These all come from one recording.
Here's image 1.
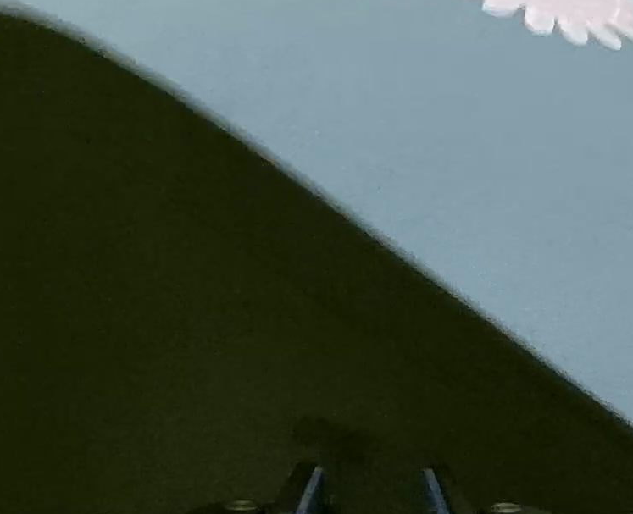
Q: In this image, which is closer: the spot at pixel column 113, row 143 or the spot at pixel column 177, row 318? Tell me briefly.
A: The spot at pixel column 177, row 318.
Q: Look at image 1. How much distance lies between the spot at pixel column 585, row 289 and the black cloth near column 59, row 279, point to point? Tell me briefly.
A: Looks like 6.3 inches.
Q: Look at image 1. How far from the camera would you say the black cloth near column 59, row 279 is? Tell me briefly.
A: Maybe 6.9 inches.
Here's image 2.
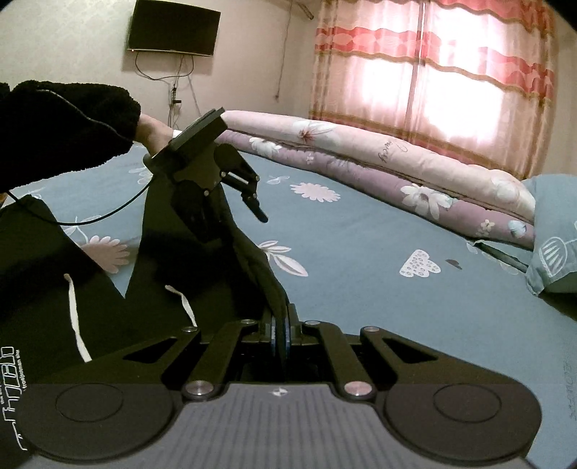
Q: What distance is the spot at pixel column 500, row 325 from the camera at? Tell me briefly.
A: Maybe 12.7 inches.
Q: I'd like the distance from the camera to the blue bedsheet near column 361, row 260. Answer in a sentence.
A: The blue bedsheet near column 361, row 260 sits about 18.1 inches away.
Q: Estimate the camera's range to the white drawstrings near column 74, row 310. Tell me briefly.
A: About 9.9 inches from the camera.
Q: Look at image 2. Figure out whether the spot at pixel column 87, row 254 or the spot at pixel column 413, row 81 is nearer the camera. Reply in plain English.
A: The spot at pixel column 87, row 254, by the look of it.
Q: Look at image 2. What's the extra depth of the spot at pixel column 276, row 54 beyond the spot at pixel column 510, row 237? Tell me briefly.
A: By about 67.0 inches.
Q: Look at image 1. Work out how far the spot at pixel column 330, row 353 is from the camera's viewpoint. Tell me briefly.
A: Roughly 6.1 inches from the viewpoint.
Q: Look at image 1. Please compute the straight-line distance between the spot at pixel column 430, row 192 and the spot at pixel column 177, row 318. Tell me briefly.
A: Looks like 3.8 inches.
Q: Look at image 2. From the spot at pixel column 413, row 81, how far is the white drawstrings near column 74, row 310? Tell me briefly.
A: Around 99.5 inches.
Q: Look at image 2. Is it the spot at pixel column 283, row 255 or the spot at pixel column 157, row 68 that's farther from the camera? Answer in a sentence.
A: The spot at pixel column 157, row 68 is further away.
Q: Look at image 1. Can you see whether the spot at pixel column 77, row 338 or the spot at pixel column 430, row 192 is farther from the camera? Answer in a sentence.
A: The spot at pixel column 430, row 192 is the farther one.
